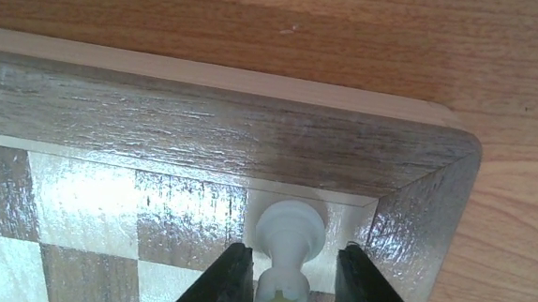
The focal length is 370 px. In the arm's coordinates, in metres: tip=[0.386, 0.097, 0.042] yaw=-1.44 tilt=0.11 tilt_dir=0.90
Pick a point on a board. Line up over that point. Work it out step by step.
Board: pixel (181, 128)
Spot straight below the gripper: (297, 264)
Error right in the image ≈ -0.029 m
Error up in the image ≈ 0.036 m
Image right, in the arm's axes = (cos(yaw), sin(yaw)) = (cos(-1.44), sin(-1.44)) = (0.130, -0.991)
Image up, in the arm's axes = (-sin(yaw), cos(yaw)) = (0.991, 0.130)
Move = error right × image right + error up × image up = -0.029 × (0.130, -0.991) + 0.036 × (0.991, 0.130) = (0.032, 0.033) m
Target = tip + move = (0.386, 0.097) + (0.032, 0.033) = (0.418, 0.130) m
Length of the move = √(0.032² + 0.033²) = 0.046 m
Lined up before the move (within 0.02 m)? 0.046 ≥ 0.02, so no
